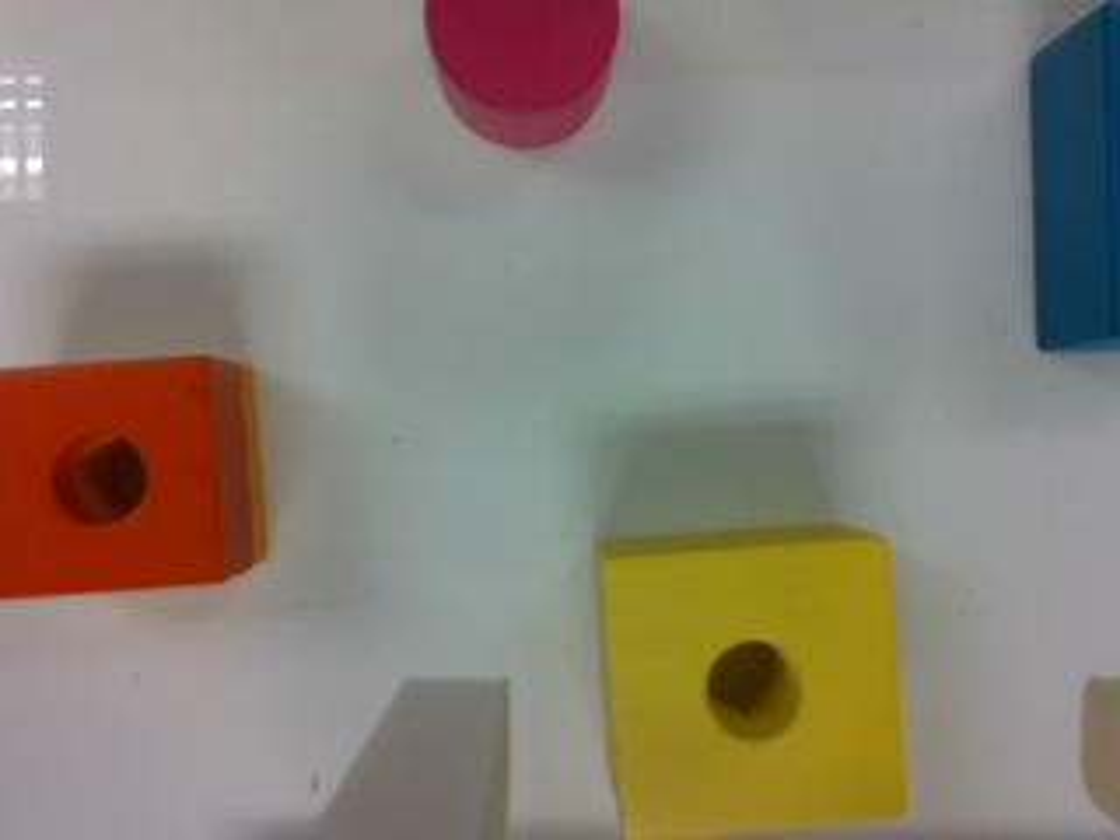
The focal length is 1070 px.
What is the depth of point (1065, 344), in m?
0.207
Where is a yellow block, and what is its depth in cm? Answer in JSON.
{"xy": [754, 680], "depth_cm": 20.5}
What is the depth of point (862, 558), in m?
0.186
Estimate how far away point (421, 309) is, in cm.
21.6
